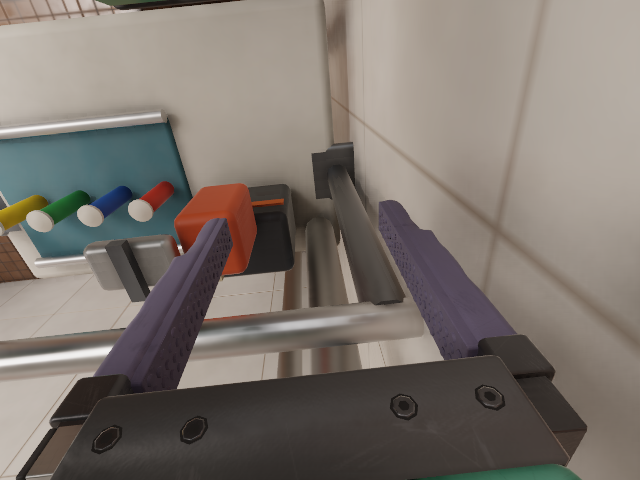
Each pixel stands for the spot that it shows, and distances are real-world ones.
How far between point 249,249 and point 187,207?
0.250 ft

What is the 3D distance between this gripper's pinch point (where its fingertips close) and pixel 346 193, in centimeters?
23.4

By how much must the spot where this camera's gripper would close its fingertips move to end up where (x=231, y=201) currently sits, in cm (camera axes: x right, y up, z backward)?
(-8.2, 3.0, -14.5)

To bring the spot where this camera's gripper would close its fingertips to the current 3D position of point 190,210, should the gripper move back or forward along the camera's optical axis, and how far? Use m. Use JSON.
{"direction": "forward", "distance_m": 0.131}

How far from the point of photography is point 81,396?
0.070 metres

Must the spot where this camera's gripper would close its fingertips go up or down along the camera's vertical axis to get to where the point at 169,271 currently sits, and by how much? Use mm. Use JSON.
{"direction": "down", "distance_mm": 21}

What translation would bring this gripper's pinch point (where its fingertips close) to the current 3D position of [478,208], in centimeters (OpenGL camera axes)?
(8.0, 0.5, 2.9)

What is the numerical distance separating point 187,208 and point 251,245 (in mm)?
80

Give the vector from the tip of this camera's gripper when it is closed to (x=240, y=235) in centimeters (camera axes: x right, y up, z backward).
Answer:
(-7.1, -0.5, -13.8)

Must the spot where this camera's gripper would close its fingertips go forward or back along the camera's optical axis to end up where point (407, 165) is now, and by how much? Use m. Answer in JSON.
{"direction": "forward", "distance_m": 0.066}

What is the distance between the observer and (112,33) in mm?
413

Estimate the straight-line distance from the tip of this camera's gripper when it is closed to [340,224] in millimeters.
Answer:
182

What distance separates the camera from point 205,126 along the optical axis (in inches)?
18.71

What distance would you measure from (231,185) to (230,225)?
0.278 ft

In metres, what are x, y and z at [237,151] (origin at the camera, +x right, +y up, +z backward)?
(-0.133, 0.143, -0.496)

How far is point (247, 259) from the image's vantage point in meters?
0.324

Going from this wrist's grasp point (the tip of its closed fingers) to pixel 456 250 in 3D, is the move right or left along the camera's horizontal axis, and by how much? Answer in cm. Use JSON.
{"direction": "right", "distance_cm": 8.2}

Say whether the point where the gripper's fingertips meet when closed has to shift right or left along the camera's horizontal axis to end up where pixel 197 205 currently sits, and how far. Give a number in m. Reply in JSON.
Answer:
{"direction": "left", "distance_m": 0.115}

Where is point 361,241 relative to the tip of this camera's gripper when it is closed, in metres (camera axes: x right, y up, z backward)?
(0.047, -0.010, -0.114)

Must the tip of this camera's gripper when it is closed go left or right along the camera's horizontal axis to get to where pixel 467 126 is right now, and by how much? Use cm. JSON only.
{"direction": "right", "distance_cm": 7.6}
